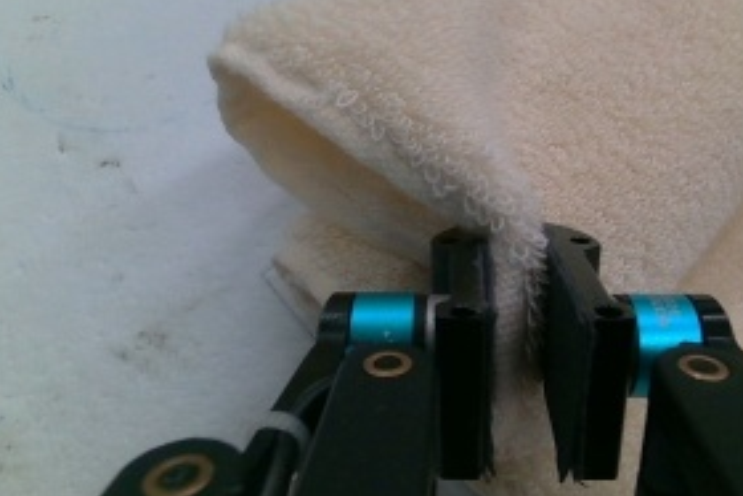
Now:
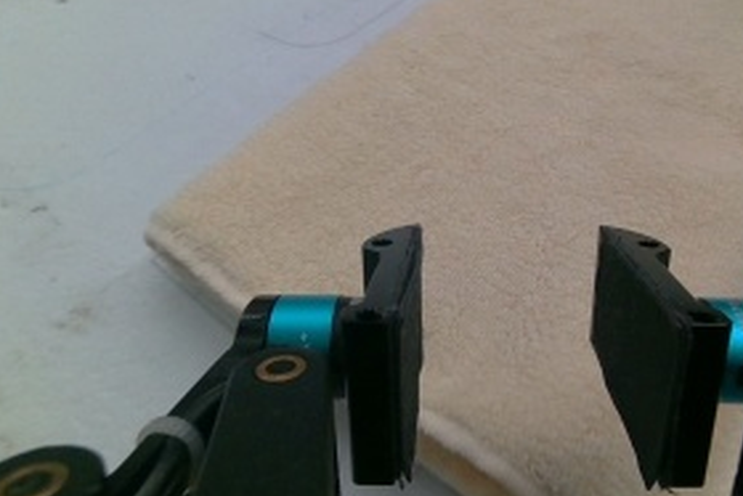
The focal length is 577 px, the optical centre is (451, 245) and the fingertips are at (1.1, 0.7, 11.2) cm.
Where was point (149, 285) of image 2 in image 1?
[257, 313]
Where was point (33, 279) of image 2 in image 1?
[89, 272]
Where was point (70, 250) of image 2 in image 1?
[147, 235]
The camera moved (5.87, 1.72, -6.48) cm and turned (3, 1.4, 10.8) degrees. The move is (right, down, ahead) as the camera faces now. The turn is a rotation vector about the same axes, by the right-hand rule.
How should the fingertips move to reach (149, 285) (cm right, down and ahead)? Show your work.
Same point in image 1: (257, 313)
Lens distortion: small
With the camera's turn undone = (257, 313) rotated by (-3, -1.4, -10.8) degrees = (259, 382)
Parallax in x = 259 - 149 = 110 px
Pixels from centre = 259 - 451 = -192 px
Depth = (focal length * move right - pixels from centre * move ahead) / parallax = (577 * 5.87 - (-192) * (-6.48)) / 110 = (3386.99 - 1244.16) / 110 = 2142.83 / 110 = 19.5 cm
Right of the camera = (x - centre x) * depth / focal length = (149 - 451) * 19.5 / 577 = -10.2 cm
Down from the camera = (y - centre y) * depth / focal length = (285 - 245) * 19.5 / 577 = 1.4 cm
Offset = (right, down, depth) - fingertips = (-10.2, 1.4, 19.5) - (1.1, 0.7, 11.2) = (-11.3, 0.7, 8.3) cm
Is that point where the fingertips would close? no
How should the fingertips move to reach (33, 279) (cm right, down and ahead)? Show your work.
Same point in image 1: (89, 272)
Lens distortion: small
With the camera's turn undone = (89, 272) rotated by (-3, -1.4, -10.8) degrees = (81, 373)
Parallax in y = 373 - 279 = 94 px
Pixels from centre = 373 - 245 = 128 px
Depth = (focal length * move down - pixels from centre * move ahead) / parallax = (577 * 1.72 - 128 * (-6.48)) / 94 = (992.44 - (-829.44)) / 94 = 1821.88 / 94 = 19.4 cm
Right of the camera ~ -14.2 cm
Down from the camera ~ 1.2 cm
Offset = (right, down, depth) - fingertips = (-14.2, 1.2, 19.4) - (1.1, 0.7, 11.2) = (-15.3, 0.5, 8.2) cm
Is that point where the fingertips would close? no
